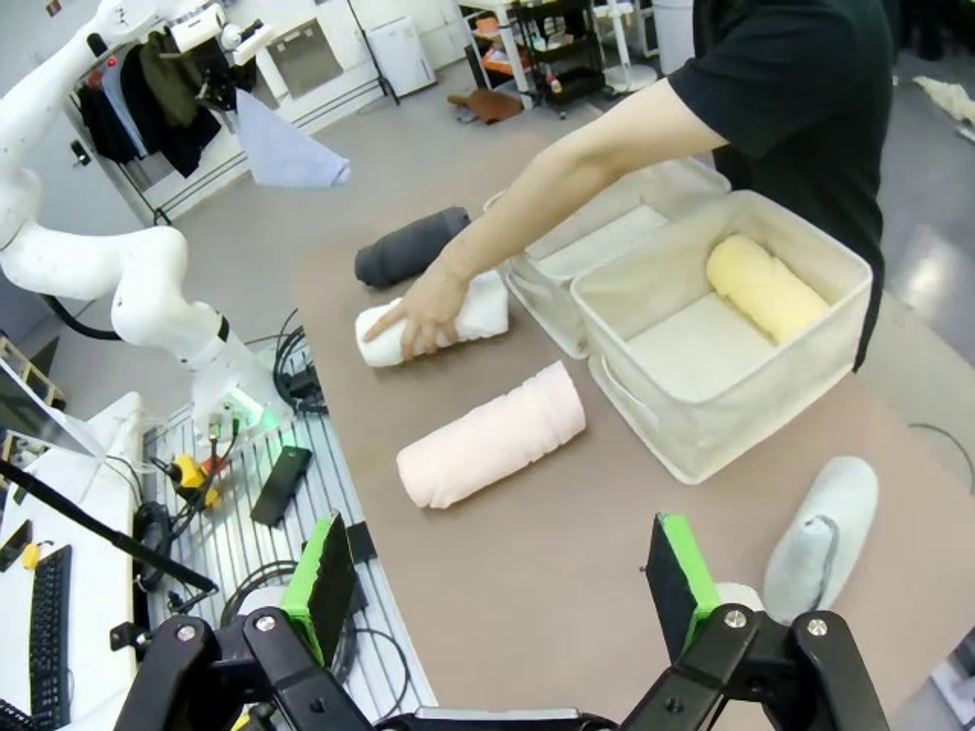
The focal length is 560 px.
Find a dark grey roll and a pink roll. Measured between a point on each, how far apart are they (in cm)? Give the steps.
Dark grey roll: at (404, 252), depth ~ 87.6 cm
Pink roll: at (509, 433), depth ~ 59.1 cm
Gap across the image ~ 30.7 cm
Depth gap = 87.6 - 59.1 = 28.5 cm
Distance = sqrt(gap across the image**2 + depth gap**2) = sqrt(30.7**2 + 28.5**2) = 41.9 cm
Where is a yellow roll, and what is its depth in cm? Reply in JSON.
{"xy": [747, 274], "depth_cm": 61.7}
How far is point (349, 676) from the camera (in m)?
0.68
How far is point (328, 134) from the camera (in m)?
3.76
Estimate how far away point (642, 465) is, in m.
0.59
